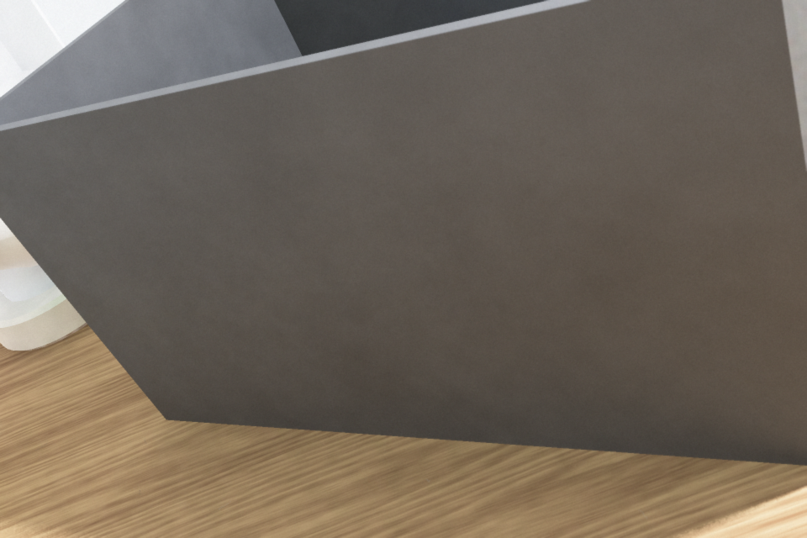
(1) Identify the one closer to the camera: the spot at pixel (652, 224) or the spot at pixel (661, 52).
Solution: The nearer one is the spot at pixel (661, 52).
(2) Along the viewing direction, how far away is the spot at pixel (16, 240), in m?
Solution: That's 0.646 m.
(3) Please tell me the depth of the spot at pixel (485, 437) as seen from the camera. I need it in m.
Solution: That's 0.428 m.
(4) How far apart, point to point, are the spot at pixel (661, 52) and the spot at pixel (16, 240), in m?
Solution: ~0.545 m
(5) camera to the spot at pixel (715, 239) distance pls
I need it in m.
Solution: Around 0.292 m.
